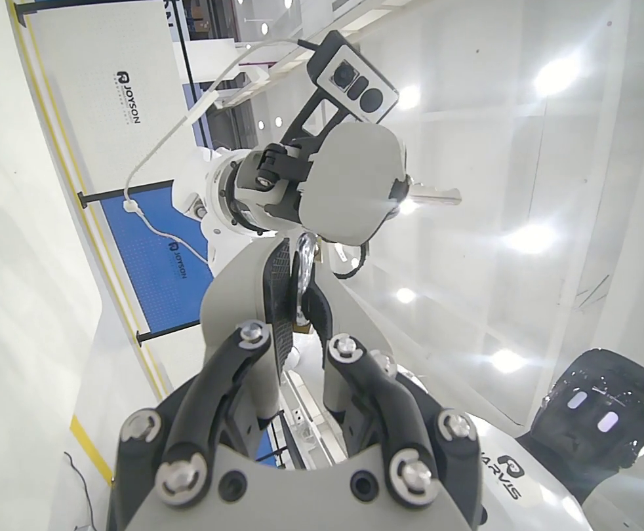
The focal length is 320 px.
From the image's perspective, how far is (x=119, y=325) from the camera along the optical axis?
2.81m

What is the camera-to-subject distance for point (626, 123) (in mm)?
3756

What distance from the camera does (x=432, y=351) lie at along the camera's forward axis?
6333 mm

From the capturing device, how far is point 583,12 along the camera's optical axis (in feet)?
11.48

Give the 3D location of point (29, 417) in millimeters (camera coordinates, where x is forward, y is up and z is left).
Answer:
(267, -145, 279)

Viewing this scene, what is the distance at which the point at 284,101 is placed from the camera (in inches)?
271.72

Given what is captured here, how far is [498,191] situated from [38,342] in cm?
536.9

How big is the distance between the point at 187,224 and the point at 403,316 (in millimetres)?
4991

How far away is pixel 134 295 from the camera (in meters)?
3.05

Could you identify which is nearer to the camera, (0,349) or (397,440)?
(397,440)

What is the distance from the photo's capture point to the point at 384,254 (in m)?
6.50

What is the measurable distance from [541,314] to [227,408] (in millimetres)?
5797

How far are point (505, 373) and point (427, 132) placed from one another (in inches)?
167.64

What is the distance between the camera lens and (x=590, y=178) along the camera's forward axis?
4009 millimetres

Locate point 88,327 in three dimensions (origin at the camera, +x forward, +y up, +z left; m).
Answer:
(0.474, -0.100, 0.375)

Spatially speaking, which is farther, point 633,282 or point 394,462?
point 633,282

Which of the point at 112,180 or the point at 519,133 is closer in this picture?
the point at 112,180
